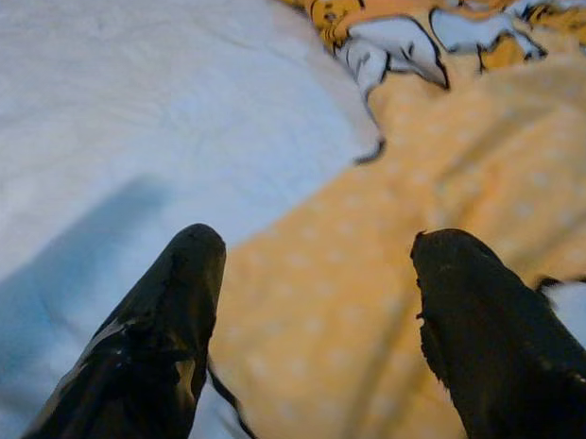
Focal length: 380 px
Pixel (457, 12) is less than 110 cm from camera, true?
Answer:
Yes
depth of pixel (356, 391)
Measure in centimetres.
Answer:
It's roughly 22.5 cm from the lens.
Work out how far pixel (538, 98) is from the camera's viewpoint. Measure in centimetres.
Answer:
Roughly 32.0 cm.
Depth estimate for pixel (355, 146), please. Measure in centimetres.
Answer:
About 38.1 cm from the camera.
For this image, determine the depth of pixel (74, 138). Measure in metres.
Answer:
Roughly 0.463 m.
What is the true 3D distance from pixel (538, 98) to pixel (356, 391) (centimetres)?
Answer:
Best guess: 28.2 cm.
